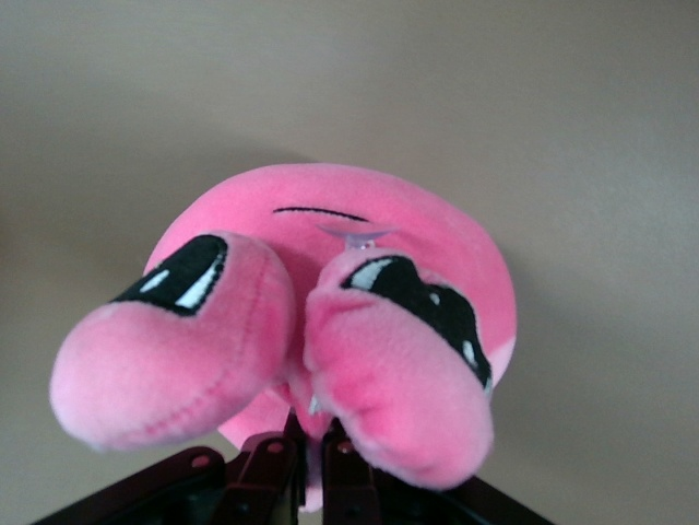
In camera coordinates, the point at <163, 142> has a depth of 11.7 in.
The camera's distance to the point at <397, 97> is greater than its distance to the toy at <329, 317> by 6.9 in.
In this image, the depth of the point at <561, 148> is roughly 11.3 in.
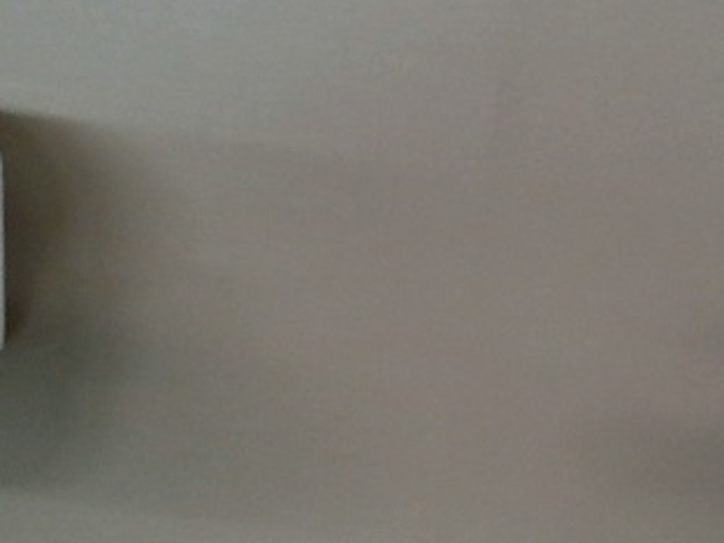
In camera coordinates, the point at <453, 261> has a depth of 22.5 in.
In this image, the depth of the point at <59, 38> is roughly 23.5 in.
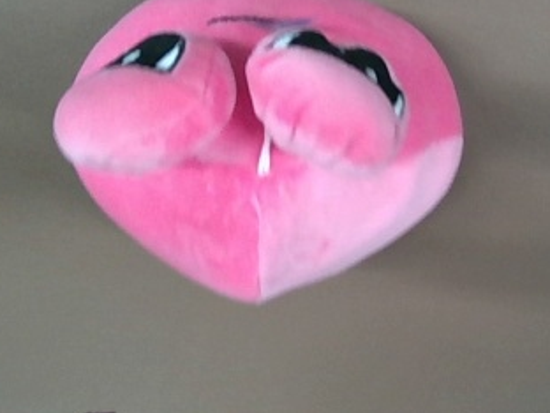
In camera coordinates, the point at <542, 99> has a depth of 14.9 in.
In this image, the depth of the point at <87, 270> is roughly 18.0 in.
